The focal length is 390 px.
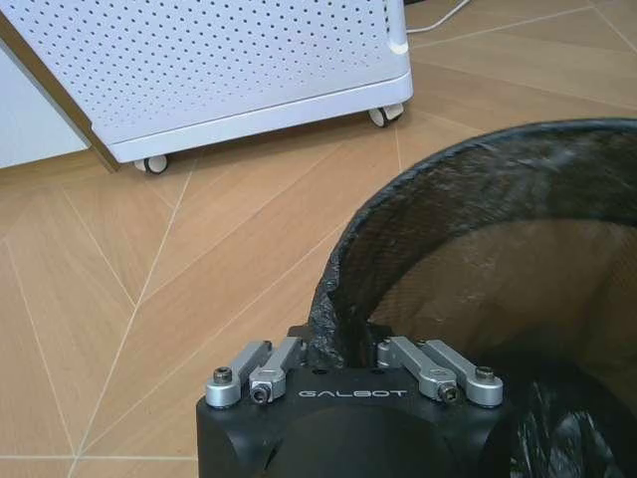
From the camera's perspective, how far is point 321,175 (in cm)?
68.0

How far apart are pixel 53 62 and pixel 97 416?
1.890 feet

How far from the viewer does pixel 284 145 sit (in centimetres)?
77.5

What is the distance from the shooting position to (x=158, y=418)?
0.468 meters

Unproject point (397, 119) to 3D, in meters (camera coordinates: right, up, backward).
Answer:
(0.144, 0.230, -0.725)

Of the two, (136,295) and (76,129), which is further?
(76,129)

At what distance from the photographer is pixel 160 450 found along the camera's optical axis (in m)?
0.443

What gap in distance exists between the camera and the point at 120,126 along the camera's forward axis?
747 millimetres

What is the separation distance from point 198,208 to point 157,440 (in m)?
0.394

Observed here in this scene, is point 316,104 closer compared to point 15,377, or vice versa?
point 15,377

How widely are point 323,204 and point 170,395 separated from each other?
0.348 meters

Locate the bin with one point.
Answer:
(479, 299)

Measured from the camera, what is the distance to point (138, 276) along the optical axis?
0.631 metres

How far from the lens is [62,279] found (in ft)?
2.183

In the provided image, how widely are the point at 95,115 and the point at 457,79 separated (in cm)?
69.0

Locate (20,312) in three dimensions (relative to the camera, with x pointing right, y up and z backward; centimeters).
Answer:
(-48.9, -11.0, -64.0)

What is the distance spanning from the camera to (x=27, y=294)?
662mm
